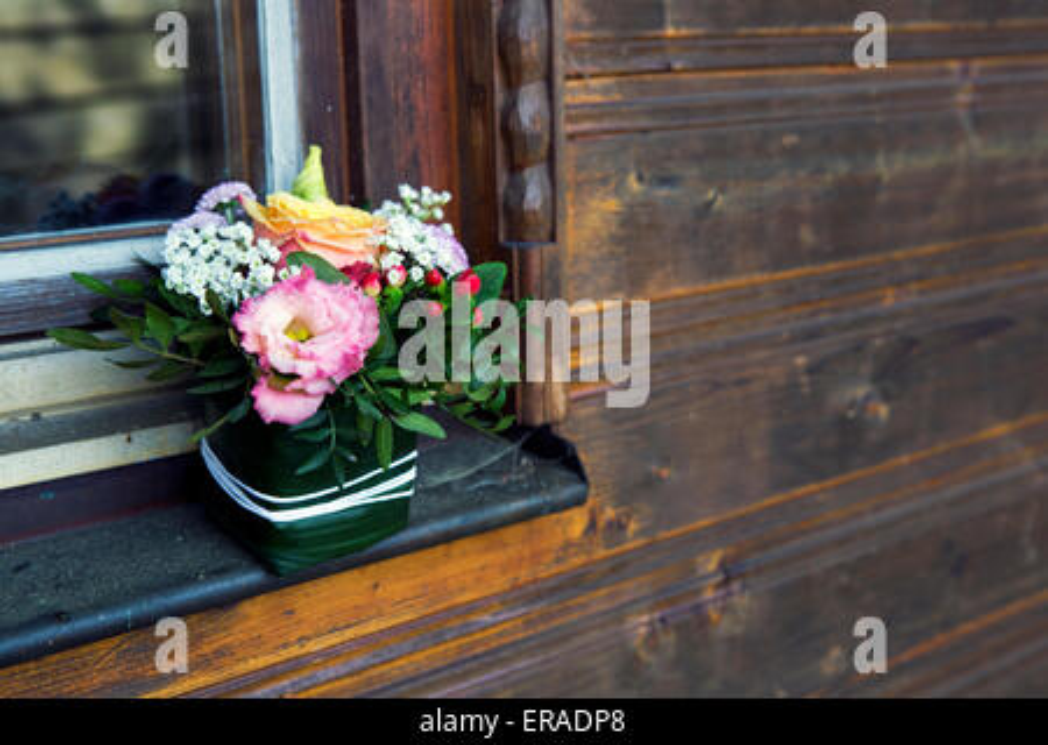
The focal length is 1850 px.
To pick up the pink flower located at (306, 343), how wide is it across (inches)?
3.1 in
To pick up the flower bouquet, how wide is it across (inches)?
8.2 in
Length of the yellow rose (longest side) (inches)?
2.9 in
What distance is there between the yellow rose located at (317, 229) and the pink flower located at (306, 343) (inches)?
3.6 in
